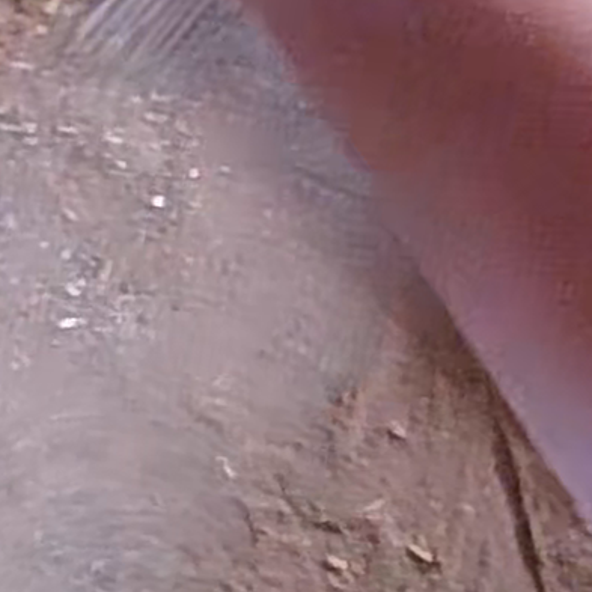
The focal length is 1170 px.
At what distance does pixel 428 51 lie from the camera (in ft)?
0.83

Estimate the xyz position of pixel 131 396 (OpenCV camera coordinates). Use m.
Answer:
(-0.081, 0.050, 0.579)

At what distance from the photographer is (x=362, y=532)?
1.895 ft

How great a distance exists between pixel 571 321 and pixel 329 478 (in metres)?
0.34

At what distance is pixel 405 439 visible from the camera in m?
0.58

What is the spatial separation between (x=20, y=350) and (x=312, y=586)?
0.19 meters

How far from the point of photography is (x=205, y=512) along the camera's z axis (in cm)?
57.8

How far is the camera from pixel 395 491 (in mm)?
579

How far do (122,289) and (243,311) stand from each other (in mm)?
61

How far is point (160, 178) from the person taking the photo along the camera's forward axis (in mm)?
583

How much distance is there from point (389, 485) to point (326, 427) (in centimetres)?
4.2

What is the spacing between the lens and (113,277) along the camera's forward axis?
1.904 feet

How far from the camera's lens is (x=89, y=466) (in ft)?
1.90

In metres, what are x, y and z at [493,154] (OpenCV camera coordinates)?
(0.040, -0.028, 0.254)

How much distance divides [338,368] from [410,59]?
0.34 metres

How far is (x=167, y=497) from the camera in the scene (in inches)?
22.77

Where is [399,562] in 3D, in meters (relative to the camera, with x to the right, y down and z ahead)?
(0.052, 0.131, 0.576)
